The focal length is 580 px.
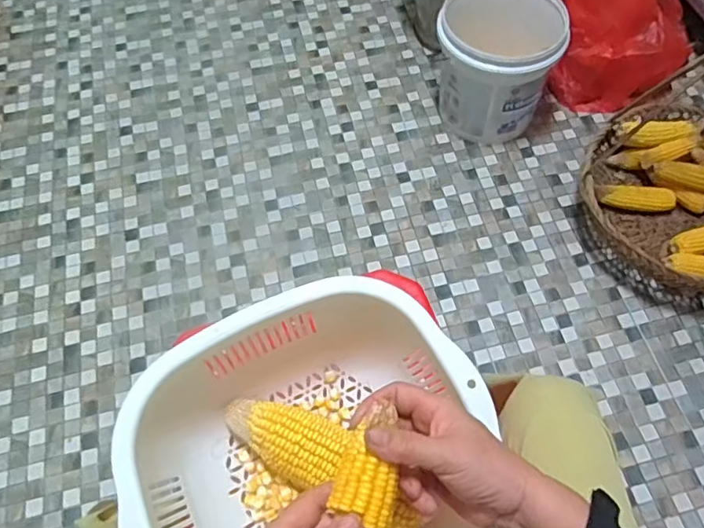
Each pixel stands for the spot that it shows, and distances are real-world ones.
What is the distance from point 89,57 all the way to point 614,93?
126.6cm

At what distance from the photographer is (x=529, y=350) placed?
3.507ft

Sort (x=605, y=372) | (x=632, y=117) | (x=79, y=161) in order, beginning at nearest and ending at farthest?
(x=605, y=372)
(x=632, y=117)
(x=79, y=161)

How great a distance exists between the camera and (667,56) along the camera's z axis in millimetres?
1219

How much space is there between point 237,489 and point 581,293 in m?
0.849

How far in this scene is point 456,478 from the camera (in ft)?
1.254

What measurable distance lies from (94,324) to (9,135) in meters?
0.527

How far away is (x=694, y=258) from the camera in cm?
105.3

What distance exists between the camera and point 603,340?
1.079 meters

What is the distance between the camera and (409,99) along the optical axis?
138.1 centimetres

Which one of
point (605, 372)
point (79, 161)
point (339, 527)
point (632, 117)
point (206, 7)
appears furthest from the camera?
point (206, 7)

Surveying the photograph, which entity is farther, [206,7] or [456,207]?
[206,7]

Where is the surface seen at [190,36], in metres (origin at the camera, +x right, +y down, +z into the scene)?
(-0.401, -0.568, 1.474)

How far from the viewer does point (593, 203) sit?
1063 mm

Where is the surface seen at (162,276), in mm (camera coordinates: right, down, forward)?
(-376, 26, 1178)

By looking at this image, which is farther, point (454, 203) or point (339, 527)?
point (454, 203)

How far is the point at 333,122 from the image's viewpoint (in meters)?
1.346

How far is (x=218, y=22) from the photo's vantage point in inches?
59.01

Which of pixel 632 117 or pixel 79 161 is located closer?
pixel 632 117

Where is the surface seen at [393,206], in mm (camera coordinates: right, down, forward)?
(90, -124, 1239)

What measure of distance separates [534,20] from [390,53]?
0.415 m

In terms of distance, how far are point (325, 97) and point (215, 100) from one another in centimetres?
25.8

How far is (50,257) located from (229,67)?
59.8cm
